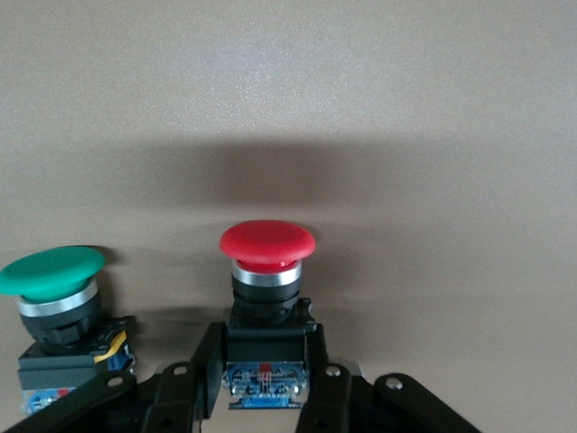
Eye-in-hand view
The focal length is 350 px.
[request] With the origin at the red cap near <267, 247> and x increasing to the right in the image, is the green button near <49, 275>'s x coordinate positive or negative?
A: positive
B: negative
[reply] B
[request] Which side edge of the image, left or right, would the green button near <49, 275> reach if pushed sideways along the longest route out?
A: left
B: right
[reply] B
